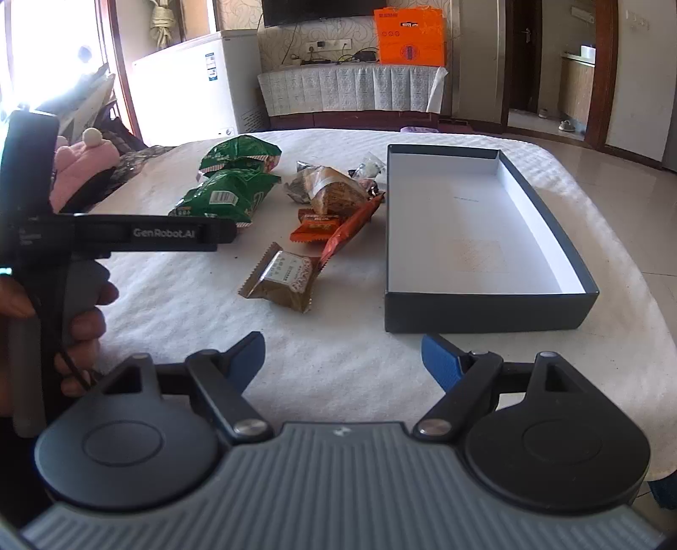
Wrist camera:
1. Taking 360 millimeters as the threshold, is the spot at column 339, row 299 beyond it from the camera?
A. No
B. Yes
A
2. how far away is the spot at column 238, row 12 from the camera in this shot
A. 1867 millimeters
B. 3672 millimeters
A
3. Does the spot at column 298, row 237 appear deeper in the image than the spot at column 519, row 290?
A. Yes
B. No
A
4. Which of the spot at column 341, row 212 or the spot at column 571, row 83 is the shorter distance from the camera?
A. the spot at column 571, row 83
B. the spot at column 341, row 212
B
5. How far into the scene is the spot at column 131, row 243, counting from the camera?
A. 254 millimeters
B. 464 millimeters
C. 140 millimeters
C
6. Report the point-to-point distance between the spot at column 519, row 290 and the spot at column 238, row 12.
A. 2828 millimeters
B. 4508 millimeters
A
